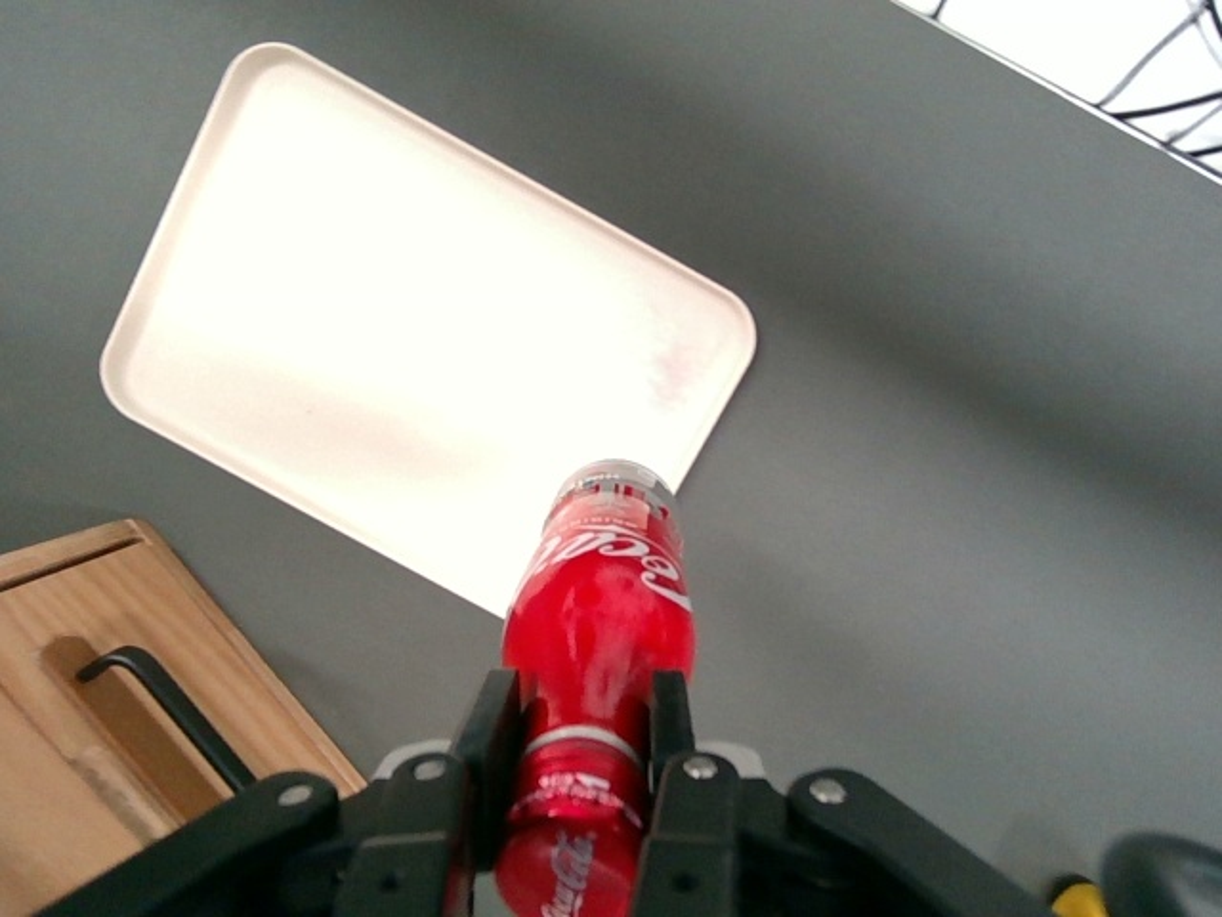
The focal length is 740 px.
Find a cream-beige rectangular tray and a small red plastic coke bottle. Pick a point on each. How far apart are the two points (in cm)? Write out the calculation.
Cream-beige rectangular tray: at (375, 323), depth ≈ 49.0 cm
Small red plastic coke bottle: at (600, 616), depth ≈ 16.5 cm
Difference in the image plane ≈ 20.3 cm
Depth difference = 49.0 - 16.5 = 32.5 cm
Straight-line distance = √(difference in the image plane² + depth difference²) = √(20.3² + 32.5²) = 38.3 cm
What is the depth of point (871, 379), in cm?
49.2
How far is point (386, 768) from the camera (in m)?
0.110
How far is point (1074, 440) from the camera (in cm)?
49.6
